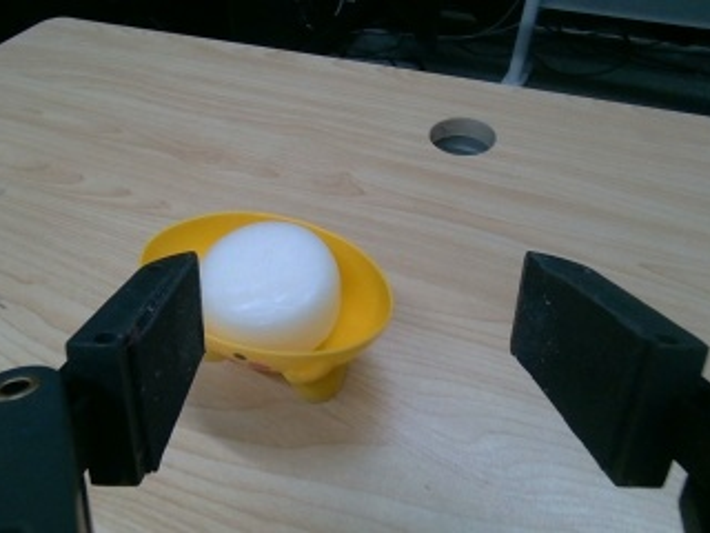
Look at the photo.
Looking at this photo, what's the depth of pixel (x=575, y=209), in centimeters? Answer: Around 32.2cm.
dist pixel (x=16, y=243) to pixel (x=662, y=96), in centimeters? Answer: Around 185.4cm.
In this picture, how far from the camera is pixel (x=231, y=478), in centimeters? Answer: Around 21.5cm.
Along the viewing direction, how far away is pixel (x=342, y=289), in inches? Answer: Around 9.2in.
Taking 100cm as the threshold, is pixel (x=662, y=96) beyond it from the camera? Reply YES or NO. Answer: YES.
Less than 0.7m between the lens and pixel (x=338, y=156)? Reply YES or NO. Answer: YES.
